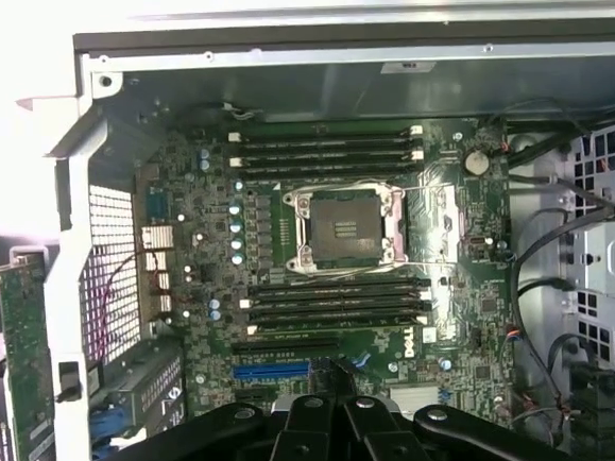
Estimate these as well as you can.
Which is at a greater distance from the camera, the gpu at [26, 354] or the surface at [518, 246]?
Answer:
the surface at [518, 246]
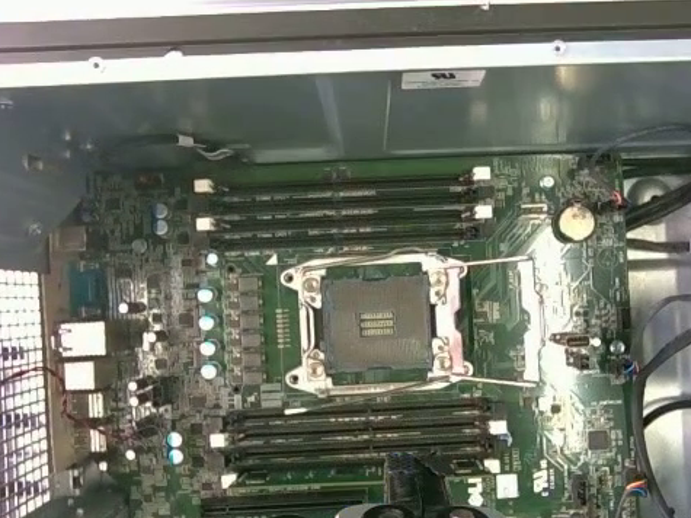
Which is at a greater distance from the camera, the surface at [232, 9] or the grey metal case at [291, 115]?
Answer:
the grey metal case at [291, 115]
